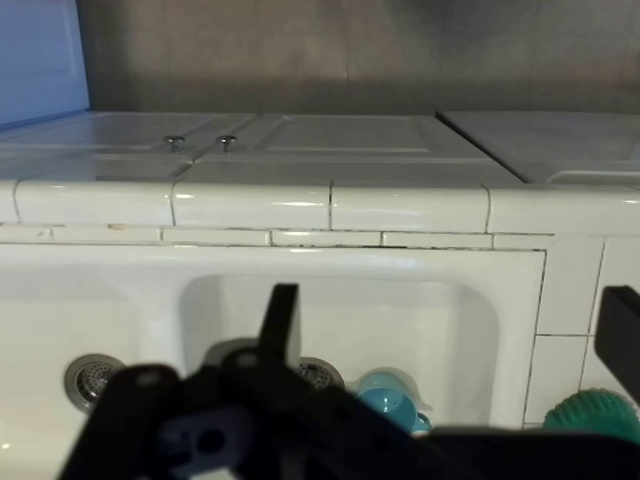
**How much distance separates the camera from the spot at pixel x=488, y=1, in m? Just the number.**
1.25

**How far off is the spot at pixel x=235, y=93 from whoever took this picture, in m? Just the number.**
1.35

**distance from camera to the spot at pixel x=379, y=408, in m? Just the number.**
0.80

**What is the distance between the camera and the spot at pixel x=215, y=122, in m? Just the number.**
1.15

